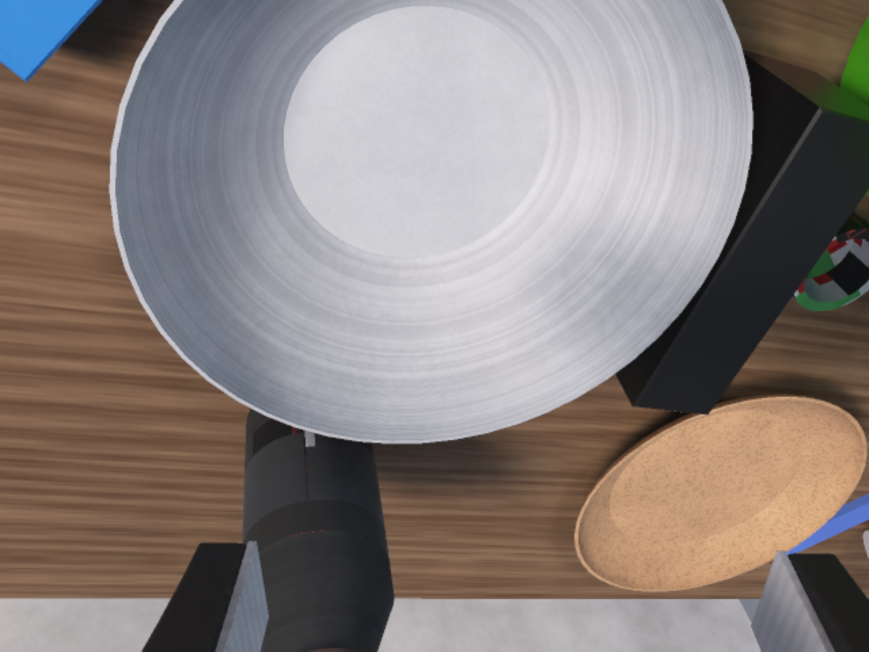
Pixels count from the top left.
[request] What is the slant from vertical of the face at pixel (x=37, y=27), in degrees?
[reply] 90
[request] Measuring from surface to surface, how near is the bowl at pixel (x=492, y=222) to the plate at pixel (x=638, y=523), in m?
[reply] 0.084
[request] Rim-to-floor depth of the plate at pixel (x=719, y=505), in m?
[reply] 0.014
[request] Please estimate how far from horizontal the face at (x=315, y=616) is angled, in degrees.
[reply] 66
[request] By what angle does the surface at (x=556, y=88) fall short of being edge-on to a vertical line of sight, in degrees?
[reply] 51
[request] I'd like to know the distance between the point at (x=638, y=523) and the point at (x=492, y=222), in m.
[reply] 0.194
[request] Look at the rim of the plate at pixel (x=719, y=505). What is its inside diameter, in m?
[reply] 0.132
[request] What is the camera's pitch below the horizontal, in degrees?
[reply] 50
